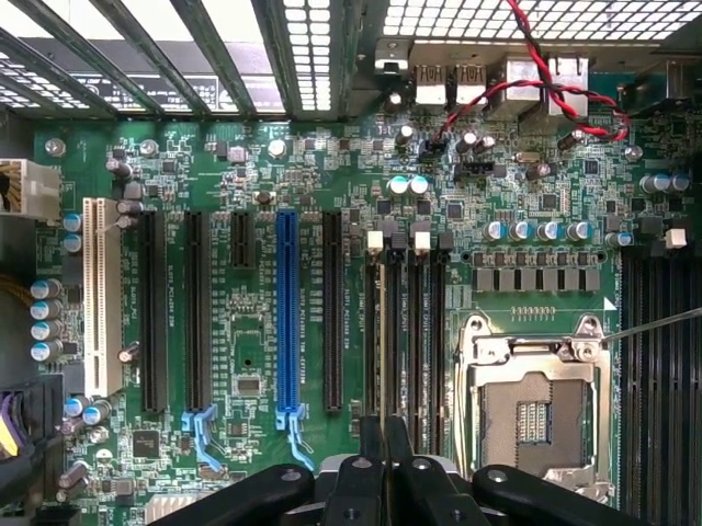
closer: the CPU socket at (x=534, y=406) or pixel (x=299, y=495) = Pixel (x=299, y=495)
